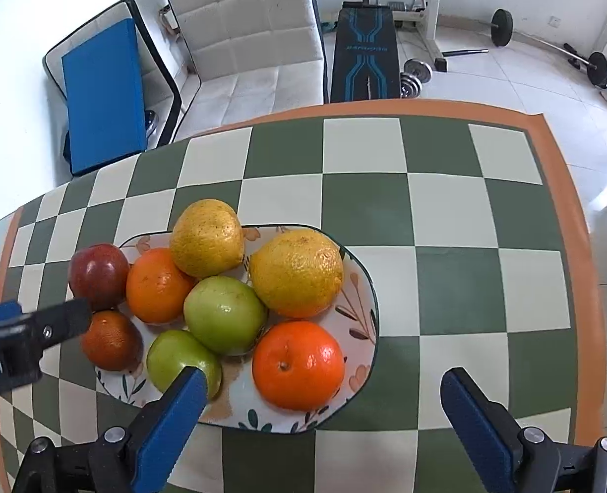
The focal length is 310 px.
**Question:** I'm checking: the tangerine at <297, 364> further than 90 mm from the camera?
**Answer:** Yes.

**Question:** Which has more distance from the camera: the spot at pixel <278, 79> or the spot at pixel <193, 474>?
**Answer:** Looks like the spot at pixel <278, 79>.

**Question:** Please report the distance between the lens and the red apple at <99, 275>.
**Answer:** I'd estimate 212 mm.

